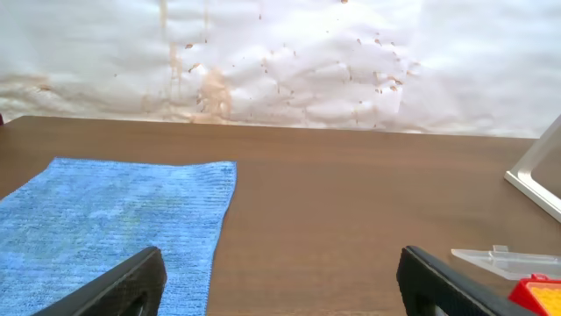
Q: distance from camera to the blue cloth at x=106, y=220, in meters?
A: 0.343 m.
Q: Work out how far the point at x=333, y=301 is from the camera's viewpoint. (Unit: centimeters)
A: 26.9 cm.
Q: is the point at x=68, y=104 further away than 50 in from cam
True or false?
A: False.
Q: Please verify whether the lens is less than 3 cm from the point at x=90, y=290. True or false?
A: False.
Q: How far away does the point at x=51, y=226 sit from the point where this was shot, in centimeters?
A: 33.1 cm.
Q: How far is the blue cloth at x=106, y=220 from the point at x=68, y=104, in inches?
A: 15.8 in.
